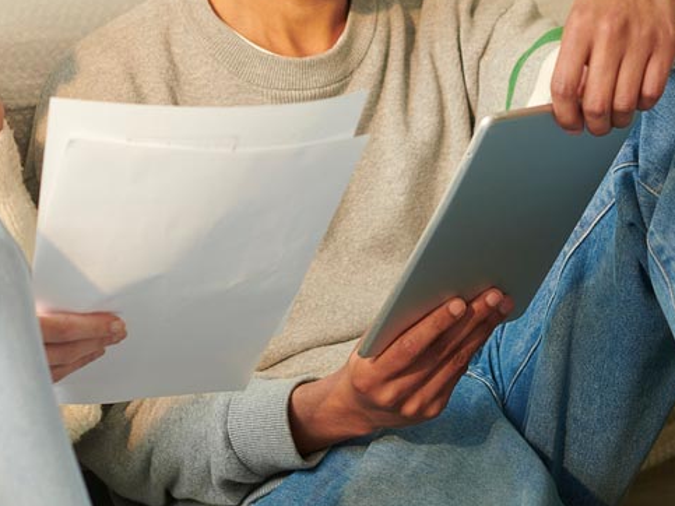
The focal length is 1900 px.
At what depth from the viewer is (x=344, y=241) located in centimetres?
138

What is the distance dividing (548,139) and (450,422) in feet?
0.86

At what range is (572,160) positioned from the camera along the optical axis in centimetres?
116

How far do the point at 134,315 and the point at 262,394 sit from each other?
6.8 inches

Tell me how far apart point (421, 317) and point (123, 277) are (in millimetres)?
201

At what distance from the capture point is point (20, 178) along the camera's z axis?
127 centimetres

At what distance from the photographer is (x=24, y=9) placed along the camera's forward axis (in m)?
1.57

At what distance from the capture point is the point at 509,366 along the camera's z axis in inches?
51.9

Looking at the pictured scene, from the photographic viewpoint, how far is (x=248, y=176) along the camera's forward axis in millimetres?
1064

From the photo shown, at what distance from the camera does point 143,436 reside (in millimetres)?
1342

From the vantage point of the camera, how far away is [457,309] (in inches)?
46.9

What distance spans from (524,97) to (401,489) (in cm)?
30

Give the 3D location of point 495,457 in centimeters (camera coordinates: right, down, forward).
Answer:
(10, 13, 125)

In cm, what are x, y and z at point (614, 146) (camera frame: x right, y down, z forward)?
(17, -7, 118)

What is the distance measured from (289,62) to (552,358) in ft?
0.97

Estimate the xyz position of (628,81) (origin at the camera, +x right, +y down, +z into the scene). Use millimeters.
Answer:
(173, -102, 1124)

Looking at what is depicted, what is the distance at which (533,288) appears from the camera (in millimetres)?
1250

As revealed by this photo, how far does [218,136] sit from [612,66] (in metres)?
0.25
